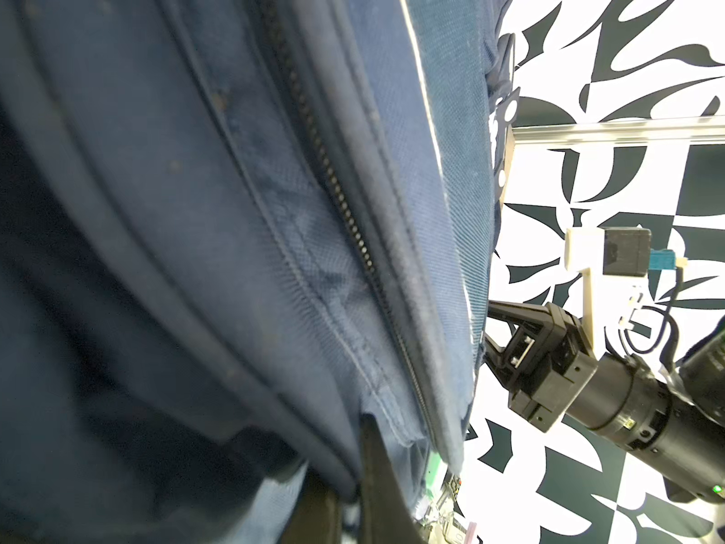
the spot at (324, 471) range from camera (mm): 72
the spot at (561, 130) depth estimate (mm): 710
real distance the spot at (583, 112) to the spot at (629, 267) (mm): 597
the spot at (626, 517) observed depth (mm): 633
the spot at (473, 474) z-depth (mm): 779
viewer distance to the spot at (551, 245) (mm): 727
